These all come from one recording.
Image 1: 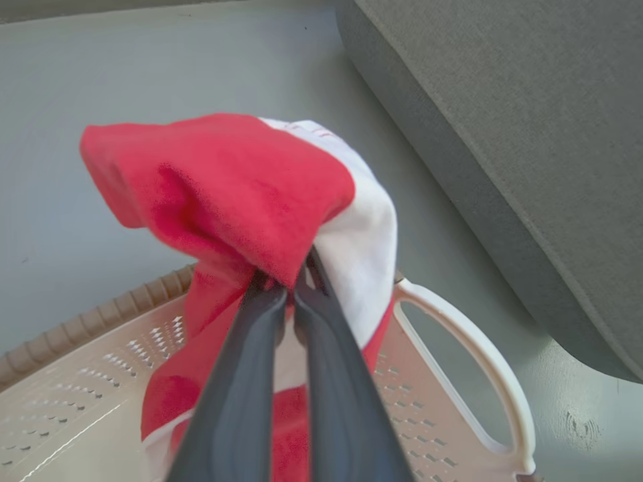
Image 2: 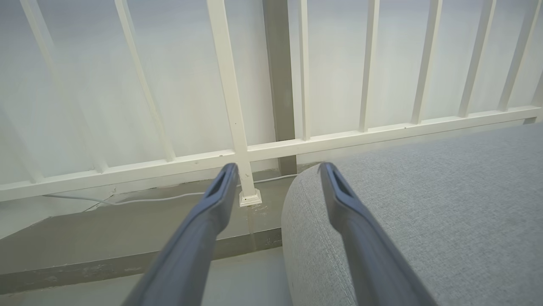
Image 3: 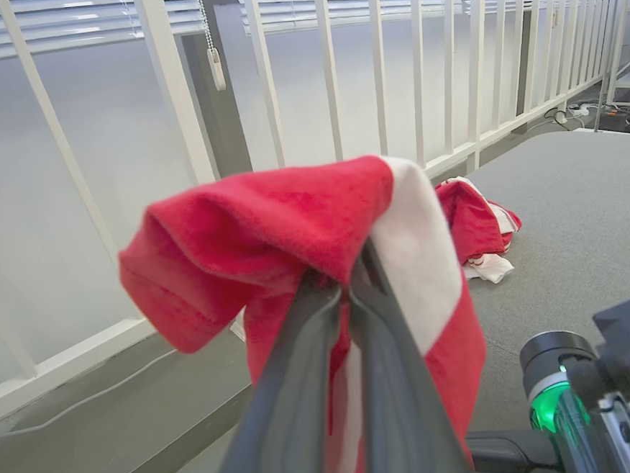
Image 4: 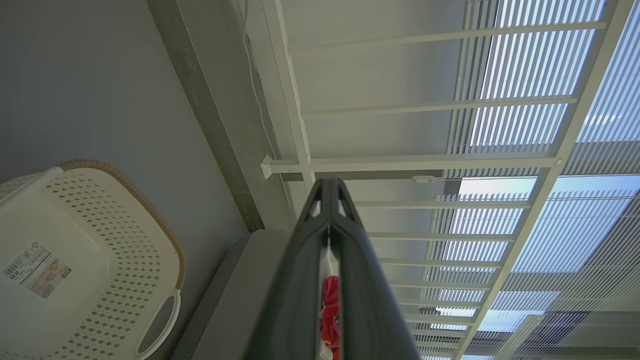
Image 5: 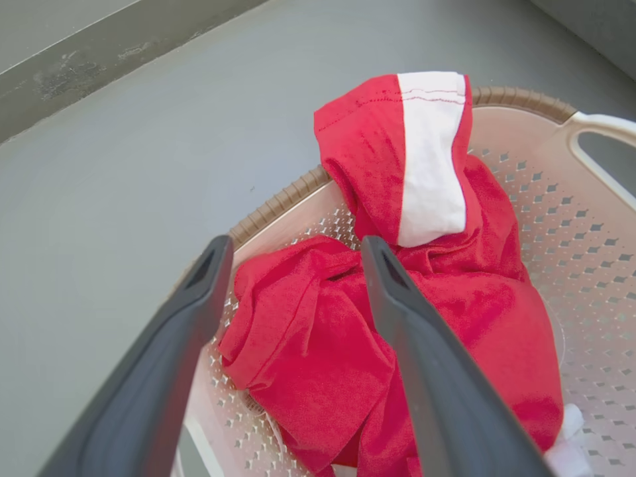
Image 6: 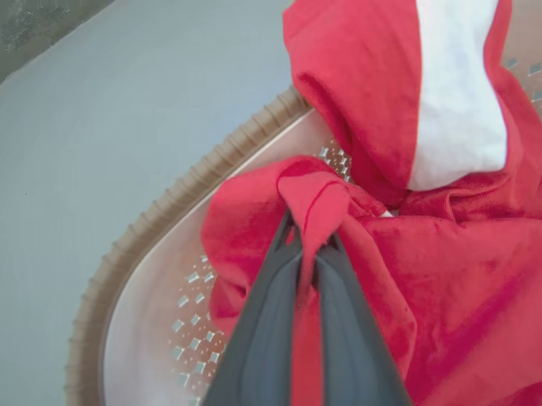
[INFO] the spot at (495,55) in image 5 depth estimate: 0.410 m.
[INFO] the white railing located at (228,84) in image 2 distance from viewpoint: 0.540 m.
